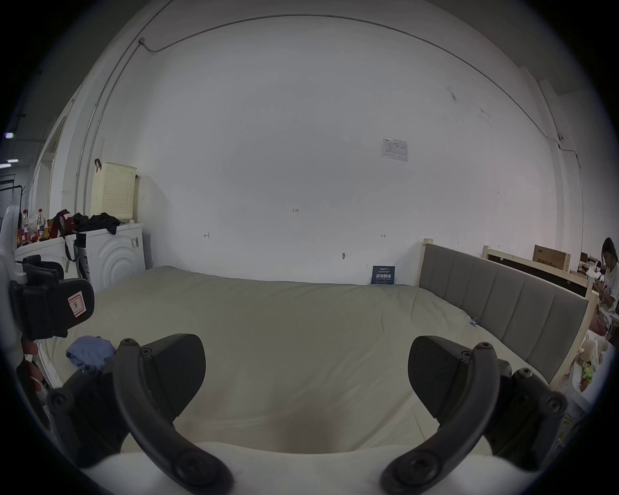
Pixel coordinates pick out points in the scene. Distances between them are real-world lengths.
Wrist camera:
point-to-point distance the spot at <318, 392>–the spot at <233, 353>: 27.8 cm.
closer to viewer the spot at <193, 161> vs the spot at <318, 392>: The spot at <318, 392>.
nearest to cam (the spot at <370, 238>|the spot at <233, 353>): The spot at <233, 353>.
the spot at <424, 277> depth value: 109.2 cm.
